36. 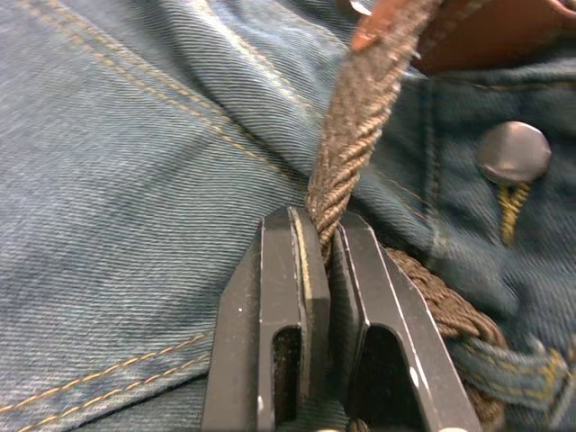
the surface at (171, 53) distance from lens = 115 millimeters
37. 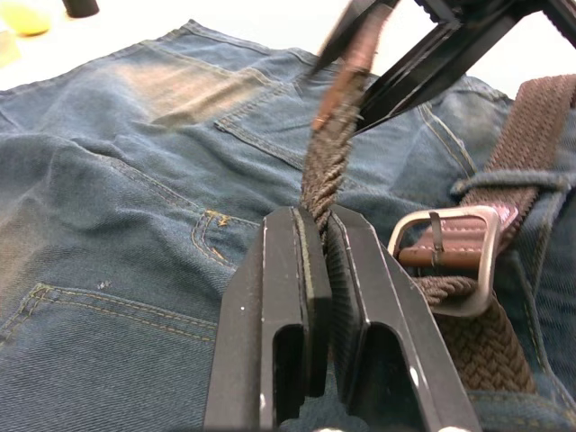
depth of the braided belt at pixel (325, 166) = 88 millimeters
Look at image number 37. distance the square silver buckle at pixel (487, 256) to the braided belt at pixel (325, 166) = 87 millimeters
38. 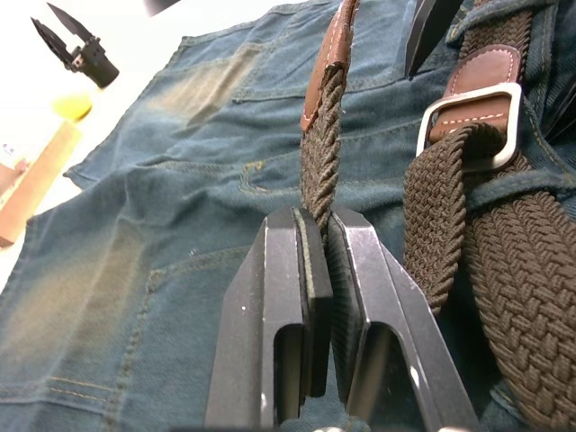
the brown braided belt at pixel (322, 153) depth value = 94 millimeters
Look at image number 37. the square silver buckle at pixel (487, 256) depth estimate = 134 millimeters
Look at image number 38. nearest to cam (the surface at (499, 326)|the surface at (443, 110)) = the surface at (499, 326)
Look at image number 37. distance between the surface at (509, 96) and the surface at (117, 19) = 538 millimeters
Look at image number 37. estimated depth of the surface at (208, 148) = 281 millimeters
